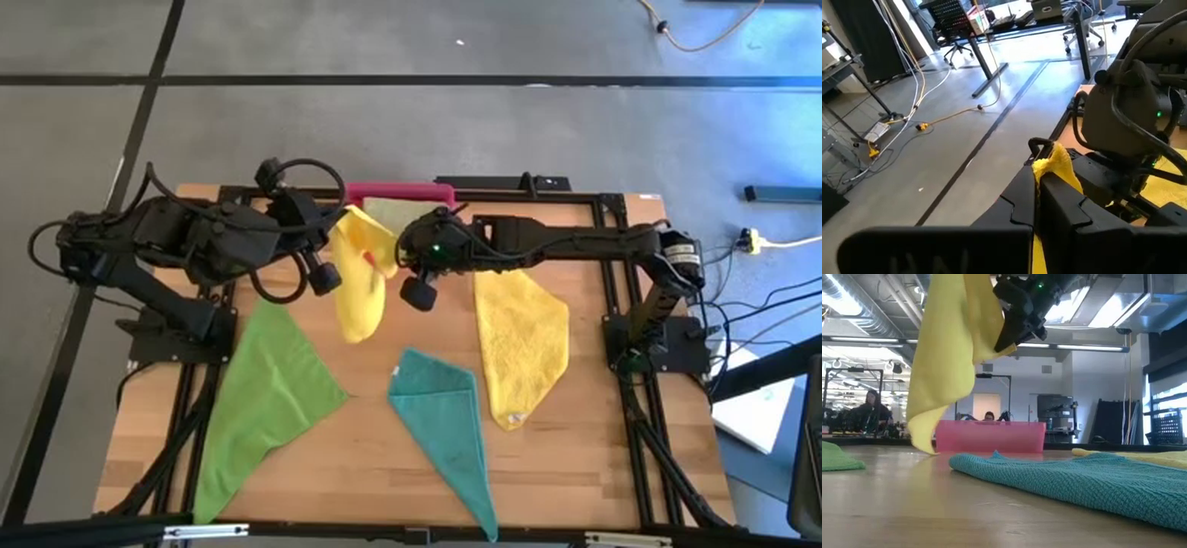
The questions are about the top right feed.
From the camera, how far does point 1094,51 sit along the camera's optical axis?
2.67 meters

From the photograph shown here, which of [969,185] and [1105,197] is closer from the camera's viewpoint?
[1105,197]

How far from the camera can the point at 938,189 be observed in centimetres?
220.9

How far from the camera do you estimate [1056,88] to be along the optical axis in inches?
101.12

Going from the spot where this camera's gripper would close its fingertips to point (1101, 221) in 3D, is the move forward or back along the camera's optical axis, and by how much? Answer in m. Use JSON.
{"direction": "back", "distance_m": 0.048}

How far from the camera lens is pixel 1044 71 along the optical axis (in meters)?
2.93

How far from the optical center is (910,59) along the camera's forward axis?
14.993 feet

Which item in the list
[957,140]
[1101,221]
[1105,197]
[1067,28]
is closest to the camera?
[1101,221]

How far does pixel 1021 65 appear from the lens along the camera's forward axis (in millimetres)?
3272

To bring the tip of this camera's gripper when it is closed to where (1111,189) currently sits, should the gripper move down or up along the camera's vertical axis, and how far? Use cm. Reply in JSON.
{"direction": "down", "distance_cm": 3.0}

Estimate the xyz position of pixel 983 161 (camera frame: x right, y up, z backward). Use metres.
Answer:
(-0.192, -0.222, -2.221)

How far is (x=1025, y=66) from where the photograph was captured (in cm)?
321.4

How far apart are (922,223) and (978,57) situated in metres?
2.04

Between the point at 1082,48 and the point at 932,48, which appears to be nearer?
the point at 1082,48

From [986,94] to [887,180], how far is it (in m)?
1.49

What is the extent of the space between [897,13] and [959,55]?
1291 mm

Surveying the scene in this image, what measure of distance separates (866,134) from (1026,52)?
7.806ft

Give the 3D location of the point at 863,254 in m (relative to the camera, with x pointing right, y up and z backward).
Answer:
(-0.021, -0.017, -0.036)

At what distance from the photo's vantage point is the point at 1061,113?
2.25 meters

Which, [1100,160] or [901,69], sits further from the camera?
[901,69]

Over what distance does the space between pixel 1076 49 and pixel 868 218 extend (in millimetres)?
2898

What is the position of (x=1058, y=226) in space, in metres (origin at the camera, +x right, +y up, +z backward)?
(0.015, -0.025, -0.069)

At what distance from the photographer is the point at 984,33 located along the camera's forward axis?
2.28 meters

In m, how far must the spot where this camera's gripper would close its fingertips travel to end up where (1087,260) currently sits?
0.06

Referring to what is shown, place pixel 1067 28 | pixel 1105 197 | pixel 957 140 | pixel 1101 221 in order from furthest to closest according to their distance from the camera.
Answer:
pixel 1067 28 → pixel 957 140 → pixel 1105 197 → pixel 1101 221

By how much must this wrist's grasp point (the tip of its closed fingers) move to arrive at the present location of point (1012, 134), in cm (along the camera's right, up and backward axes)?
(6.4, 3.8, -220.9)

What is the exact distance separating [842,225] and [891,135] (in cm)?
122.7
